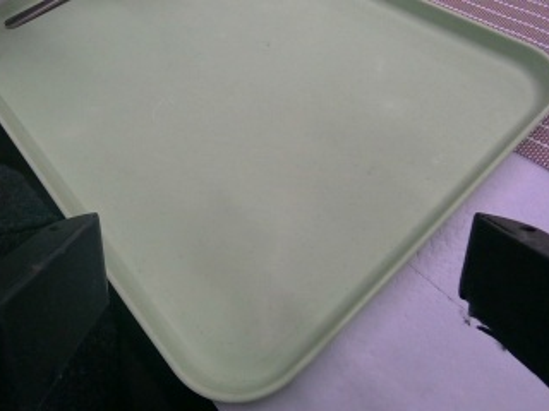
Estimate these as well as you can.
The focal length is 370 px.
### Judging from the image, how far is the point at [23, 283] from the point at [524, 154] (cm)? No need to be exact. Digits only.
24

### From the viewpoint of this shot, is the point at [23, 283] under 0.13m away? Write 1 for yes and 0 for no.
1

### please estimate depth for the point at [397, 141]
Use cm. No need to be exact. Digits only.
22

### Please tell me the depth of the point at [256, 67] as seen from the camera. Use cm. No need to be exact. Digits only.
26

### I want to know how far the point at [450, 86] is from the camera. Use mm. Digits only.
234

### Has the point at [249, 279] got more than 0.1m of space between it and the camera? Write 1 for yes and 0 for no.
1

